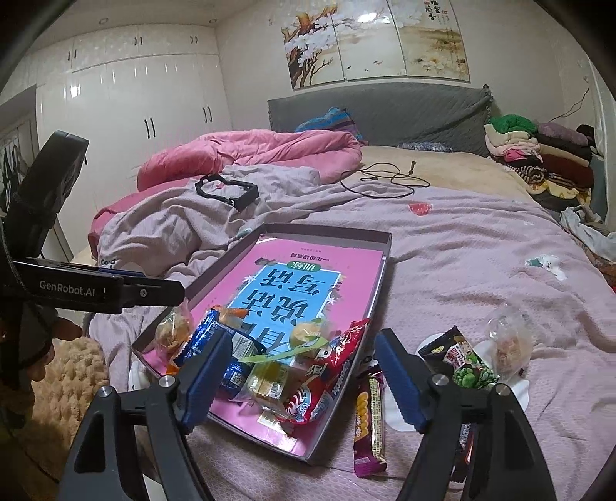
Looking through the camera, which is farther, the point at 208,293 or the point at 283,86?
the point at 283,86

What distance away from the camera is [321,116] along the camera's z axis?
189.7cm

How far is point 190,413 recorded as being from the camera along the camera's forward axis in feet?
0.201

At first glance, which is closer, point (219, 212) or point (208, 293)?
point (208, 293)

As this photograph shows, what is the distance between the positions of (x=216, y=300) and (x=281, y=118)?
94.80 inches

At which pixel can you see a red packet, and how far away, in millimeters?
[316, 389], 158 millimeters

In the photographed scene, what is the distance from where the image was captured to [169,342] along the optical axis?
201mm

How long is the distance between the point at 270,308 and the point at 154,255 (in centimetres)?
27.8

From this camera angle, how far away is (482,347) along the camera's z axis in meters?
0.169

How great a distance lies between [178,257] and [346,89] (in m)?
2.159

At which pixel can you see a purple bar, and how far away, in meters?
(370, 409), 0.145 meters

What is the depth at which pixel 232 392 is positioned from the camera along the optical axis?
175 millimetres

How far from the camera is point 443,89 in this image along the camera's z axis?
1285 mm

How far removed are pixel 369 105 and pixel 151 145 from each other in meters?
2.090

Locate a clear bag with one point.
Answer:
(508, 347)

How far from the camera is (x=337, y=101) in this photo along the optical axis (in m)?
1.765

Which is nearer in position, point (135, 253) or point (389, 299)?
point (389, 299)

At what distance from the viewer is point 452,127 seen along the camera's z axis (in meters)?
1.384

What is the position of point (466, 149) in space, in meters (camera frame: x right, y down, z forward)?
(1.306, -0.973, 1.401)

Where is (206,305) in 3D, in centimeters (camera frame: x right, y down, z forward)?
(-13.2, 4.7, 29.3)
